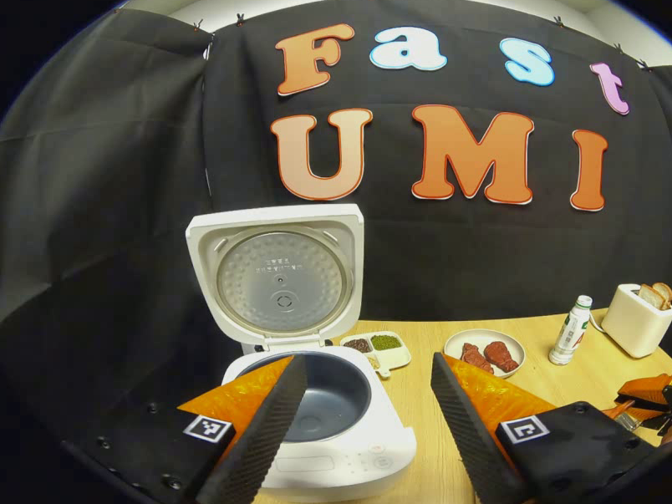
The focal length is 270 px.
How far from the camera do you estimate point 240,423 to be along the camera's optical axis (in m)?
0.076

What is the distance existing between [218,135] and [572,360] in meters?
1.410

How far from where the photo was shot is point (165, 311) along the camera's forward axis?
2.366ft

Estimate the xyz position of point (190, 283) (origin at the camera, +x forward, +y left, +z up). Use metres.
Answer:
(0.855, 0.523, -0.127)

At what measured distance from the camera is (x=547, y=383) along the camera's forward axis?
388 mm

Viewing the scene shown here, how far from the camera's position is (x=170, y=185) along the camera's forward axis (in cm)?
74.4

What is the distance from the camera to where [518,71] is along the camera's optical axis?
47.5 cm

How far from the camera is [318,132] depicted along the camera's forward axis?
29.90 inches

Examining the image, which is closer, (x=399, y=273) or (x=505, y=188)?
(x=505, y=188)

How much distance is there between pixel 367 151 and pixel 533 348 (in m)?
0.794

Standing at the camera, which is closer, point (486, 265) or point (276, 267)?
point (276, 267)

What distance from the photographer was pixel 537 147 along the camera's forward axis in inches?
21.07

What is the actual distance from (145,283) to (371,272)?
71.4 centimetres

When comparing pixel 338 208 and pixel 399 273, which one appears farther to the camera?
pixel 399 273

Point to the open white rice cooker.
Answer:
[326, 415]

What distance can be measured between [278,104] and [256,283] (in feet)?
2.407

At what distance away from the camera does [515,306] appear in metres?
0.686

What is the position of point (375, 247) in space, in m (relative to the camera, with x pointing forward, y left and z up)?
(0.805, -0.120, 0.014)
